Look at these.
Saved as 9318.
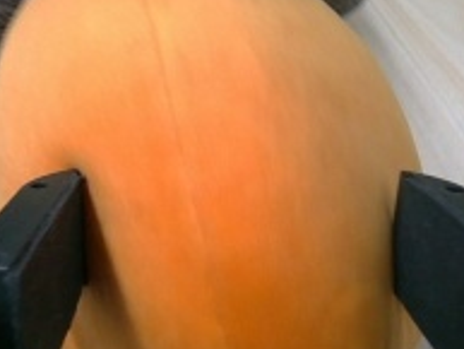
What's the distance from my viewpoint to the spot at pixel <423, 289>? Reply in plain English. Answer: The spot at pixel <423, 289> is at a depth of 3.5 inches.
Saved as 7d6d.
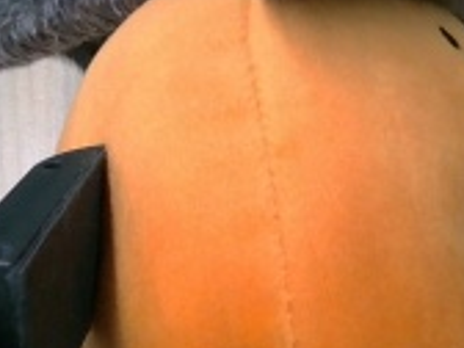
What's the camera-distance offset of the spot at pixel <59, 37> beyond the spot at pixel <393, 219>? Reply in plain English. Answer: Measured from the camera, the spot at pixel <59, 37> sits behind the spot at pixel <393, 219> by 2.1 inches.
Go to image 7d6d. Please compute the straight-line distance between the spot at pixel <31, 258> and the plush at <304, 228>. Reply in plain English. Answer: As the crow flies, the spot at pixel <31, 258> to the plush at <304, 228> is 1.3 inches.
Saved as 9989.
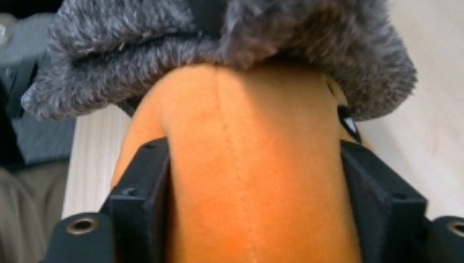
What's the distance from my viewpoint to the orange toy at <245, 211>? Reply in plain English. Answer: The range from the camera to the orange toy at <245, 211> is 2.9 inches.
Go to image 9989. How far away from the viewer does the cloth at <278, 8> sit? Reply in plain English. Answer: The cloth at <278, 8> has a depth from the camera of 3.2 inches.
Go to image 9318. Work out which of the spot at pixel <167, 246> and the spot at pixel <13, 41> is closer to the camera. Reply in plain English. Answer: Out of the spot at pixel <167, 246> and the spot at pixel <13, 41>, closest to the camera is the spot at pixel <167, 246>.
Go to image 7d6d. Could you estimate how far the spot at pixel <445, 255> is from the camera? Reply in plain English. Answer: Relative to the camera, the spot at pixel <445, 255> sits at a depth of 3.1 inches.
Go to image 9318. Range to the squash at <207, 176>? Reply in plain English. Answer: The scene depth at the squash at <207, 176> is 3.2 inches.
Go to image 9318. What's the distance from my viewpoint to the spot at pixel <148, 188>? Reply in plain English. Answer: The spot at pixel <148, 188> sits 3.3 inches from the camera.
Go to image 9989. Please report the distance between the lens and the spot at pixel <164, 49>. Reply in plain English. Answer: The depth of the spot at pixel <164, 49> is 4.0 inches.
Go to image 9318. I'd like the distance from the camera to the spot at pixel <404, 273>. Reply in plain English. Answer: From the look of it, the spot at pixel <404, 273> is 3.7 inches from the camera.
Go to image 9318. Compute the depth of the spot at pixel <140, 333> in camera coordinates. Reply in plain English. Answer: From where the picture was taken, the spot at pixel <140, 333> is about 3.3 inches away.
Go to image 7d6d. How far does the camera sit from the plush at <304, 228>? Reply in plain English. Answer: The distance from the camera to the plush at <304, 228> is 3.0 inches.
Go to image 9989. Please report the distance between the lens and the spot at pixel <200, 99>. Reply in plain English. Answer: The distance from the camera to the spot at pixel <200, 99> is 3.3 inches.
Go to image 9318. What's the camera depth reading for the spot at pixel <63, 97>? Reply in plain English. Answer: The camera sees the spot at pixel <63, 97> at a depth of 3.6 inches.
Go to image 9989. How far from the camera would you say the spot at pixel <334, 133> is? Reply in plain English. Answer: The camera is separated from the spot at pixel <334, 133> by 3.6 inches.
